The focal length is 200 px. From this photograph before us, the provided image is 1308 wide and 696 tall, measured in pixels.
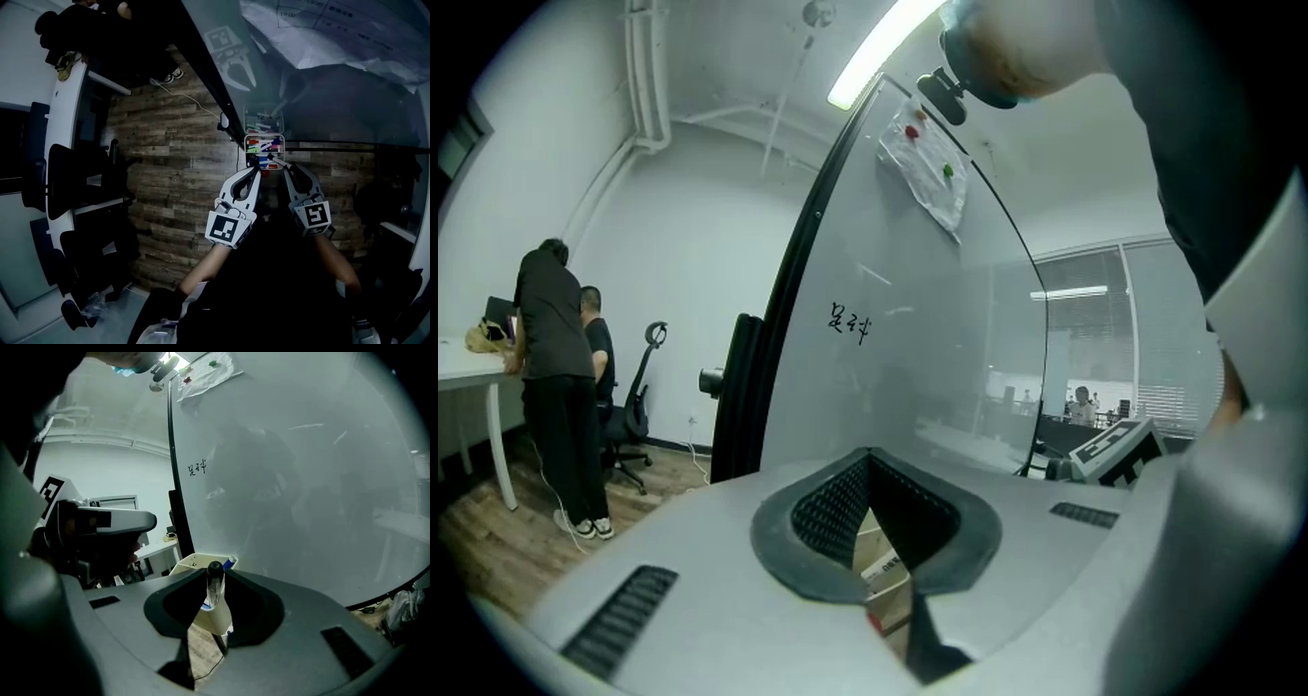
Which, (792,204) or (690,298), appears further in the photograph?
(792,204)

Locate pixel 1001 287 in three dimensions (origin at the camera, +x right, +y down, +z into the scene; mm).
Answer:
(326, -151, 446)

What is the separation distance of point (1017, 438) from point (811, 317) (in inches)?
32.46

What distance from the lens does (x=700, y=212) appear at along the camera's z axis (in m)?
1.410

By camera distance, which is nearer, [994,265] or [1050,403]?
[994,265]

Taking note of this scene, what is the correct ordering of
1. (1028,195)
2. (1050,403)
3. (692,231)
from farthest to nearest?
(1028,195) → (692,231) → (1050,403)

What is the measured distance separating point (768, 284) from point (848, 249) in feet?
6.522

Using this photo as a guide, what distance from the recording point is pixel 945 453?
31.8 cm

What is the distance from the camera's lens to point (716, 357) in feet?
5.174

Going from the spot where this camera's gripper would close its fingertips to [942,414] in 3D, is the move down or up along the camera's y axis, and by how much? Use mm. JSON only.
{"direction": "down", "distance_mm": 52}

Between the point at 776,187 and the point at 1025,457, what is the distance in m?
3.118

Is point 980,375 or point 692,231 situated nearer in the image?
point 980,375

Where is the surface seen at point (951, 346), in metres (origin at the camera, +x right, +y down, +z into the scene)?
(0.131, -0.004, 0.310)

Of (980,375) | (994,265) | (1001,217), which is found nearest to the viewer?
(980,375)

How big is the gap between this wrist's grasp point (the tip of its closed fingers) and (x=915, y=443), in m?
0.183

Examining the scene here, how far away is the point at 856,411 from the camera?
0.208 meters

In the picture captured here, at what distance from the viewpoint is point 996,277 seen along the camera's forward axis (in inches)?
16.73

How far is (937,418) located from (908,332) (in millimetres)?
145

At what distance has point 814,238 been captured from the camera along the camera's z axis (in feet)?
0.577

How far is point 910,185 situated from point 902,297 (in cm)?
17.5

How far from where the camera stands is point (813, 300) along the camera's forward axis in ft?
0.585

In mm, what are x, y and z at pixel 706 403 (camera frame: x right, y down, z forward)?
(-1453, 488, 1512)

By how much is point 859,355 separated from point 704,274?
81.53 inches

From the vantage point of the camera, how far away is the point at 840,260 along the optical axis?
0.630 feet

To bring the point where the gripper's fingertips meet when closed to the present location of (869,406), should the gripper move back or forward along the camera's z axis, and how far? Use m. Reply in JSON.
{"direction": "forward", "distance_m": 0.108}

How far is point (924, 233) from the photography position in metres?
0.268

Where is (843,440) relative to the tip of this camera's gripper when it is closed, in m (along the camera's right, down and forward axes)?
(-0.035, 0.041, 0.091)
